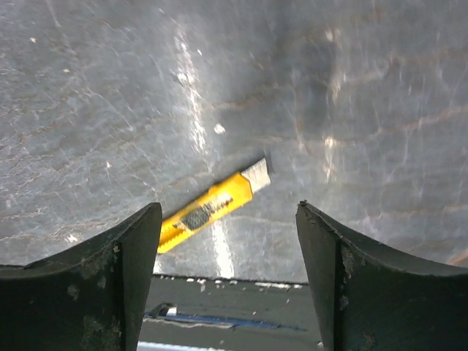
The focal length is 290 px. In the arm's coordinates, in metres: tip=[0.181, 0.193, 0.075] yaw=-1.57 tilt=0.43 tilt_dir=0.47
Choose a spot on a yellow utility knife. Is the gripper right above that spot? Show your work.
Yellow utility knife: pixel (231, 194)
Spot straight below the gripper: (247, 158)
Gap right in the image ≈ -0.010 m
Gap up in the image ≈ -0.026 m
Image right, in the arm's axes = (cos(yaw), sin(yaw)) = (cos(-1.57), sin(-1.57)) = (0.001, -1.000)
Image up, in the arm's axes = (-sin(yaw), cos(yaw)) = (1.000, 0.001)
Move = gap right × image right + gap up × image up = -0.010 × (0.001, -1.000) + (-0.026) × (1.000, 0.001) = (-0.026, 0.010) m
Target = tip + move = (0.181, 0.193) + (-0.026, 0.010) = (0.155, 0.203) m
Distance to move = √((-0.026)² + 0.010²) = 0.028 m
Lined up (within 0.02 m)? 0.028 ≥ 0.02, so no
